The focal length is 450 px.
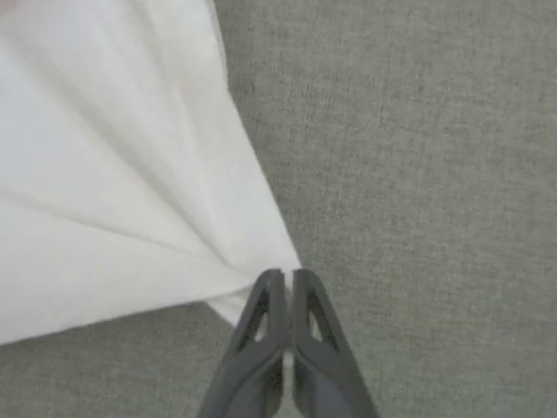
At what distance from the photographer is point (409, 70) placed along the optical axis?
0.559 feet

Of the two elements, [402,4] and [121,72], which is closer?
[121,72]

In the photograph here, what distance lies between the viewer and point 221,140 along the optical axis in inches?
5.77

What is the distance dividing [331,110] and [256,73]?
0.03 m

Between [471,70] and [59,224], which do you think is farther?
[471,70]

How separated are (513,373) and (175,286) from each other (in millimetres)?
124

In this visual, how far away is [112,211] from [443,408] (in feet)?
0.43

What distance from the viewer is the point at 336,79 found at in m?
0.17

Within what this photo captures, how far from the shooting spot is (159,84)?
14.9 cm

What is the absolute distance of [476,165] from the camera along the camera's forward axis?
0.16m

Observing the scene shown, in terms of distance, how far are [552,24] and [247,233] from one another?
148 millimetres

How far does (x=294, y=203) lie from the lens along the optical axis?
0.16 m

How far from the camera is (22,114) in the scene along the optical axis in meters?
0.15

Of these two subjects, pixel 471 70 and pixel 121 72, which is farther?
pixel 471 70

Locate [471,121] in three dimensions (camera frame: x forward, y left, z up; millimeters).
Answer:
(168, -72, 33)

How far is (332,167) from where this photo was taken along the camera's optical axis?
6.37 inches

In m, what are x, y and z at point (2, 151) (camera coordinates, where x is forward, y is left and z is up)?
(0.154, 0.094, 0.019)

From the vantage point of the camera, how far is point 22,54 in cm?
15.4

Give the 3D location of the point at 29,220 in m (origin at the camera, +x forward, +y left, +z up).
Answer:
(0.150, 0.083, -0.004)

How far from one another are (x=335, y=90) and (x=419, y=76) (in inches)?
1.29

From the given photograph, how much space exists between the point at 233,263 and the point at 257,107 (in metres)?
0.06
